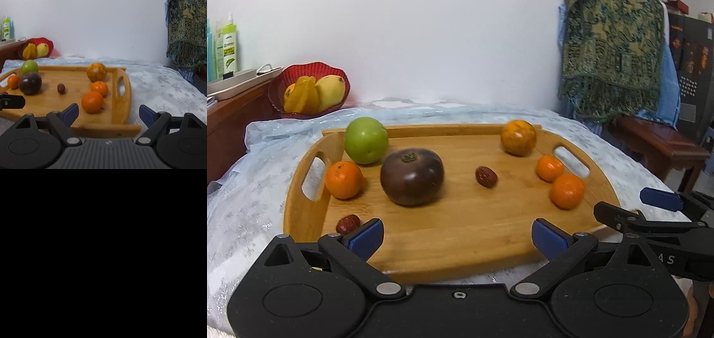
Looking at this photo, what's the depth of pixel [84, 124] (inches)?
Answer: 6.7 inches
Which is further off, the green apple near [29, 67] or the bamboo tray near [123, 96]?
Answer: the green apple
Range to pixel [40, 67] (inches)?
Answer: 15.8 inches
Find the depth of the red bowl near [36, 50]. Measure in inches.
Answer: 21.8 inches
